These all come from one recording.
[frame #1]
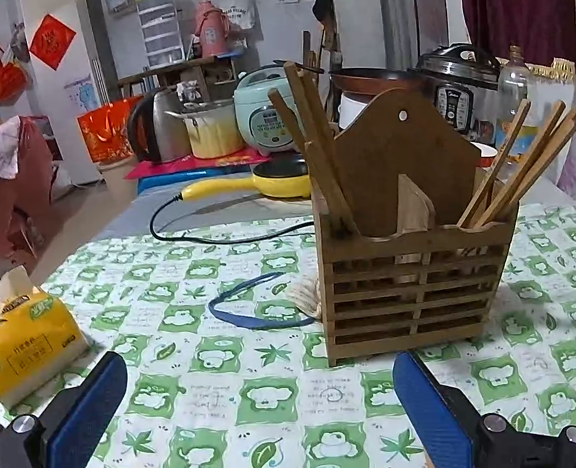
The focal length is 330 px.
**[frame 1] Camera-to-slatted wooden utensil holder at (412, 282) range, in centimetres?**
It's about 22.0cm away.

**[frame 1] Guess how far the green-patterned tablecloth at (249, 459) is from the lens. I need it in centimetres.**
That's 18.1cm.

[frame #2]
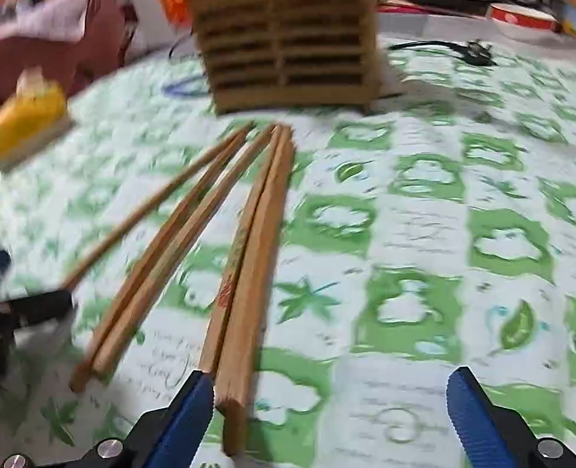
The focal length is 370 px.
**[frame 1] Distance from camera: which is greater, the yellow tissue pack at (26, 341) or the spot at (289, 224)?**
Farther: the spot at (289, 224)

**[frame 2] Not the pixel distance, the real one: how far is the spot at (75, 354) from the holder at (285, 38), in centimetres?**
Roughly 25.6cm in a straight line.

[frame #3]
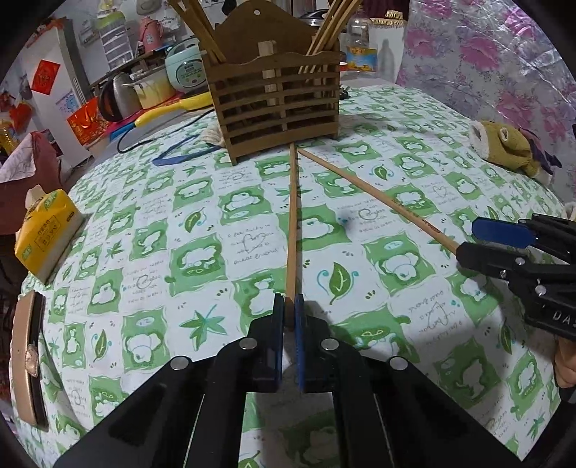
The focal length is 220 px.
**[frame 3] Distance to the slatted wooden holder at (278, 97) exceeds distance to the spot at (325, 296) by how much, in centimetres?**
Looks like 6.5cm.

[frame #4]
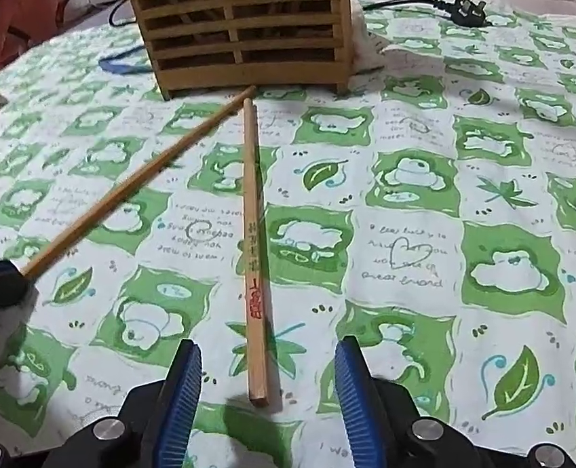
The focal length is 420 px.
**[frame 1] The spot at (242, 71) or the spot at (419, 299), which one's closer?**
I'd say the spot at (419, 299).

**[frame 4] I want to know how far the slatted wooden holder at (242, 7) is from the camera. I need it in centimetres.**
Roughly 24.1cm.

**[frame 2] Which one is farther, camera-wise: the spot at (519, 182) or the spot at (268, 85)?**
That's the spot at (268, 85).

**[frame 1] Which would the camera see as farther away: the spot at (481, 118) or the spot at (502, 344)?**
The spot at (481, 118) is more distant.

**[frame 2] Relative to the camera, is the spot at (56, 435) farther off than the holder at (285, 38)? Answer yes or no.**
No.

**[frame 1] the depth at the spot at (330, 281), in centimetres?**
Estimated at 21.5cm.

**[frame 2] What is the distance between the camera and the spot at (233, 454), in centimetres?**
Roughly 10.9cm from the viewpoint.

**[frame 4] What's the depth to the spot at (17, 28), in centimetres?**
Depth: 147.0cm.

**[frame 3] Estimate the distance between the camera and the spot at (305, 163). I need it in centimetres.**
Looks like 22.3cm.

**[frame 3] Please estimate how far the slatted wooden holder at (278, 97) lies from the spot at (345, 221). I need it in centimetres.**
roughly 15.2cm

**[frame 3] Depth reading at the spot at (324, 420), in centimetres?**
8.6cm from the camera.

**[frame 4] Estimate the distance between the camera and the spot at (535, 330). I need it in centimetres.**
I'd say 13.1cm.

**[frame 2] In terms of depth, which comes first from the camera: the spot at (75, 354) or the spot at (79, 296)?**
Should be the spot at (75, 354).

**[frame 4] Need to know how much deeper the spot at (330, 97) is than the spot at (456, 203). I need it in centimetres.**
Just about 8.3cm.

